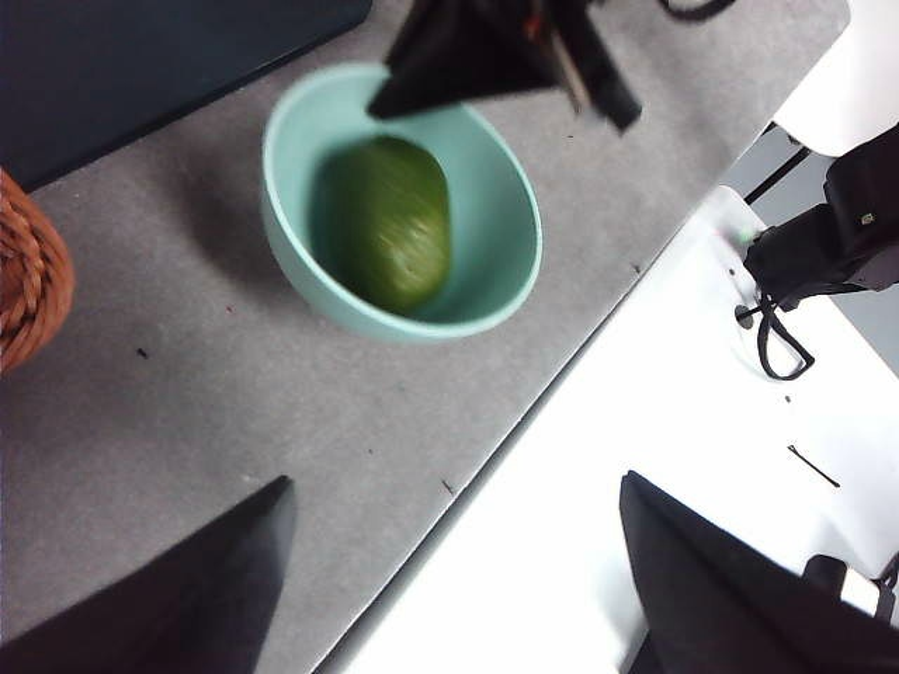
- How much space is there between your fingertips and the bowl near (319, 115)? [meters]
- Roughly 0.201m.
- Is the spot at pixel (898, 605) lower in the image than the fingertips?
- Yes.
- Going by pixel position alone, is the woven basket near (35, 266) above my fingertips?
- Yes.
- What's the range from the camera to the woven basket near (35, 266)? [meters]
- Roughly 0.214m.
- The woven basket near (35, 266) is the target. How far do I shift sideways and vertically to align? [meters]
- 0.142m left, then 0.019m up.
